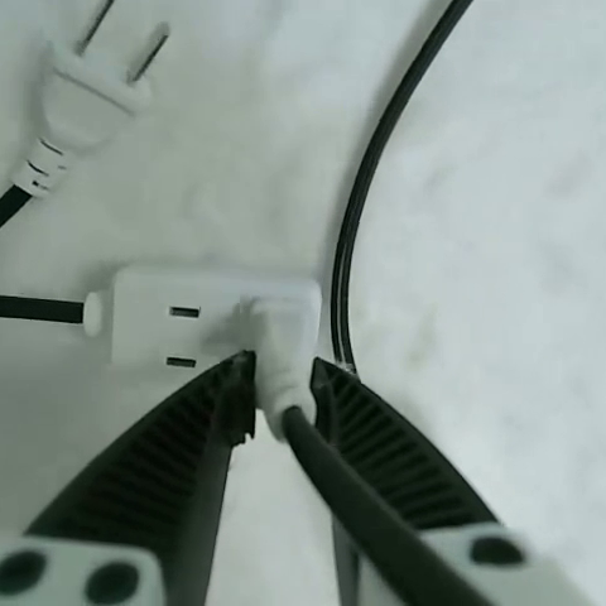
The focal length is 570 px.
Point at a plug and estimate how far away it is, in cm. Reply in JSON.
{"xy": [89, 101], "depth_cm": 13.3}
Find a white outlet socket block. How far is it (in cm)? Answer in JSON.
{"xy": [181, 318], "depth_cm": 14.3}
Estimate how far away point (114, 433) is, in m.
0.151
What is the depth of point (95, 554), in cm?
7.4
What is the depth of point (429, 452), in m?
0.100
